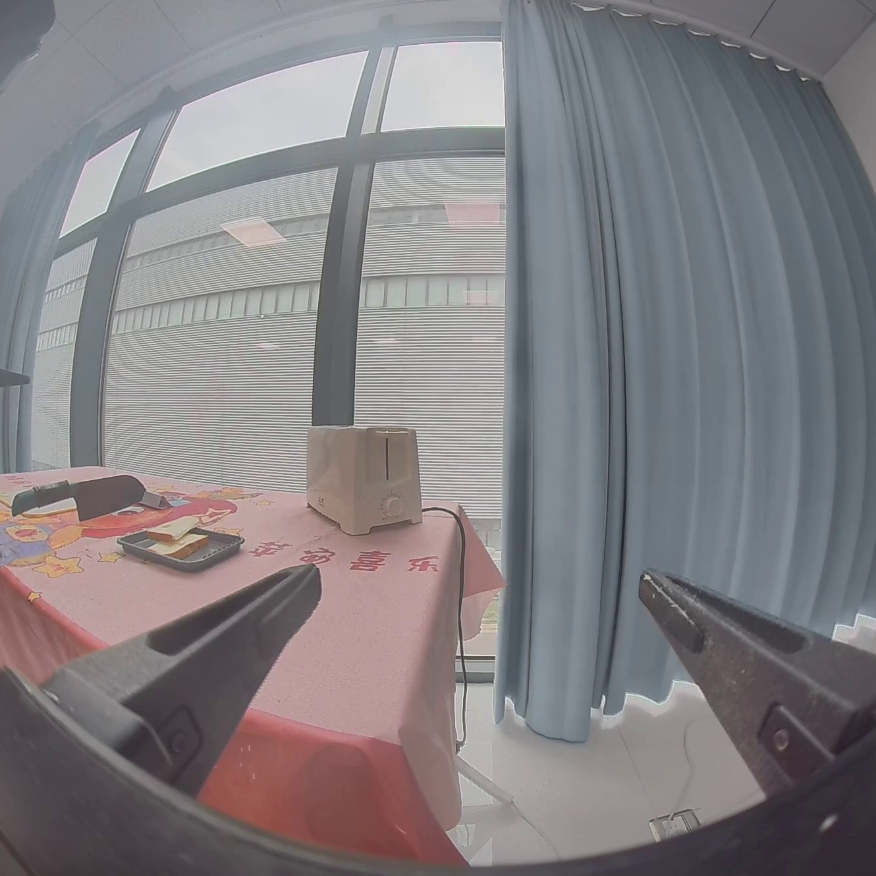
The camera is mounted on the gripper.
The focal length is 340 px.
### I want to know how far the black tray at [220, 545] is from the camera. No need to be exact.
38 centimeters

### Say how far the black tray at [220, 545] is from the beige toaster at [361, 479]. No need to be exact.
22 centimeters

